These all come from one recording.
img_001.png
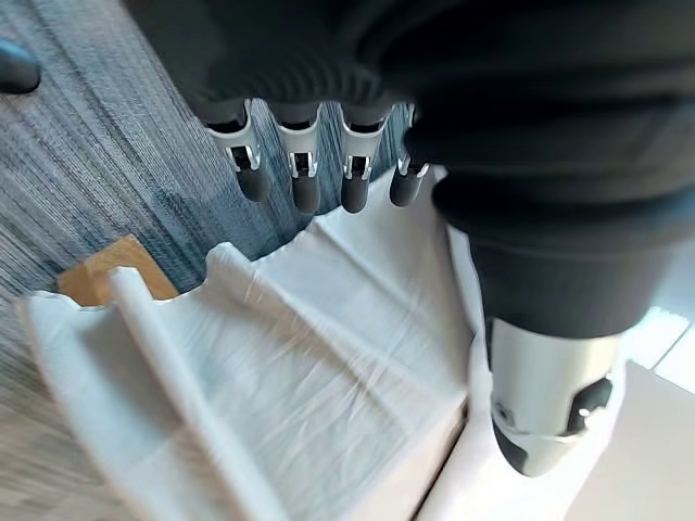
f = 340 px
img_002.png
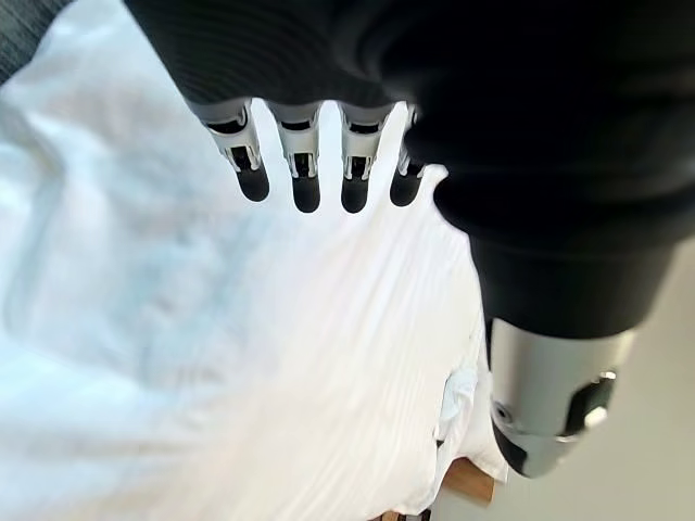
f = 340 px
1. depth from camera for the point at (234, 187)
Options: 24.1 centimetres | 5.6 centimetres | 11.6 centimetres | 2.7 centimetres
24.1 centimetres
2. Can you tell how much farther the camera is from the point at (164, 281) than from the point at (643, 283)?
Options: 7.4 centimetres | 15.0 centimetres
15.0 centimetres
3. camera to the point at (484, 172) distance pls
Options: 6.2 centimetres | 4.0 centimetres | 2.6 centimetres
6.2 centimetres
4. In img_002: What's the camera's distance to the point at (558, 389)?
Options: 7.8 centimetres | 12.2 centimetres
7.8 centimetres
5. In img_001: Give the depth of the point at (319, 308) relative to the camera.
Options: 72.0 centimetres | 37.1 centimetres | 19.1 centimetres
37.1 centimetres
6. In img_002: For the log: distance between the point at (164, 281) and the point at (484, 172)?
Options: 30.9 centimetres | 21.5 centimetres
21.5 centimetres
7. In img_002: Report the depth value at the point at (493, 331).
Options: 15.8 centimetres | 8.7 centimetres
8.7 centimetres
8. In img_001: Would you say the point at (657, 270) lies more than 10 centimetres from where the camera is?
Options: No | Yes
No
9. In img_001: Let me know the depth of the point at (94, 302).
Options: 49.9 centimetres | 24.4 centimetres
49.9 centimetres
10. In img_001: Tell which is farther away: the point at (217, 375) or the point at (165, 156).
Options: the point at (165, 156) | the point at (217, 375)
the point at (165, 156)
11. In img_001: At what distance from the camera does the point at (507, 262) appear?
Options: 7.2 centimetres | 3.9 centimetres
7.2 centimetres
